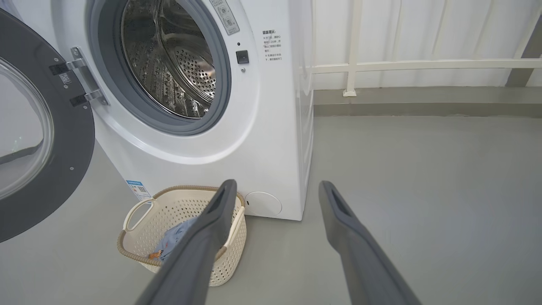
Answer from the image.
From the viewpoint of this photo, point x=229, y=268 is 45.8 cm away.
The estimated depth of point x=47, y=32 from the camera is 40.6 cm.
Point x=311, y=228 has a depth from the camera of 57.9 cm.
